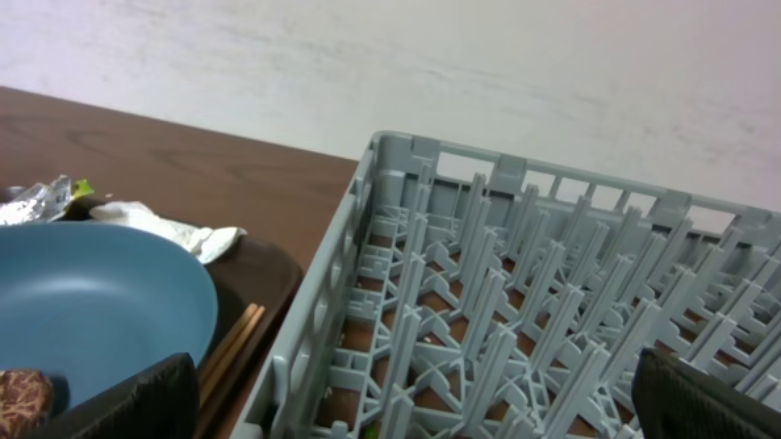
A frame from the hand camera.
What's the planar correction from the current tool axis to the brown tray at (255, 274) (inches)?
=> 5.5 in to the left / 4.4 in down.
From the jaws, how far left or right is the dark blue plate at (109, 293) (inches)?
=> 8.6 in to the left.
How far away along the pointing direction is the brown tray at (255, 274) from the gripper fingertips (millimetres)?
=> 242 mm.
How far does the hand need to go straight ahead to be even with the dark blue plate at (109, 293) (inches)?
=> 7.1 in.
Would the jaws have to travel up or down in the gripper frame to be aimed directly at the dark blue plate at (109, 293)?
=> Down.
